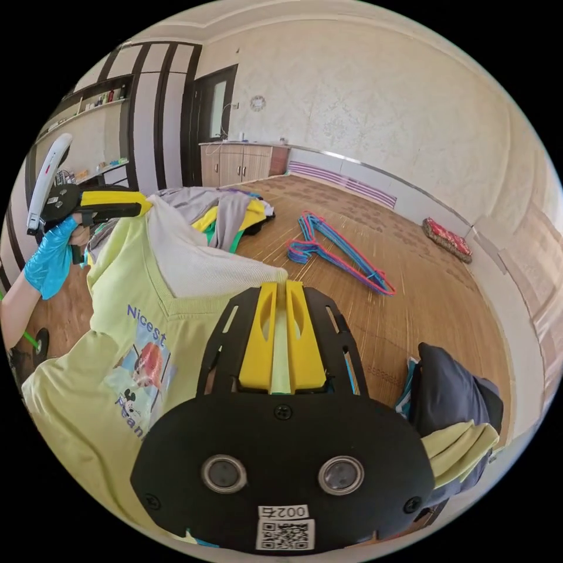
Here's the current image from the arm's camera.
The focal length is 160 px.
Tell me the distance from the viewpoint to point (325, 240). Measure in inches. Roughly 26 inches
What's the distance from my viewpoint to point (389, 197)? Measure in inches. Roughly 59 inches
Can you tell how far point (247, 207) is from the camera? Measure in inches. Roughly 22 inches
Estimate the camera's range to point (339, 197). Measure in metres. Roughly 1.35 metres
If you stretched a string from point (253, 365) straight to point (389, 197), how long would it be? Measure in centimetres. Roughly 217 centimetres
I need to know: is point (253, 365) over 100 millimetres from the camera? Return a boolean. False
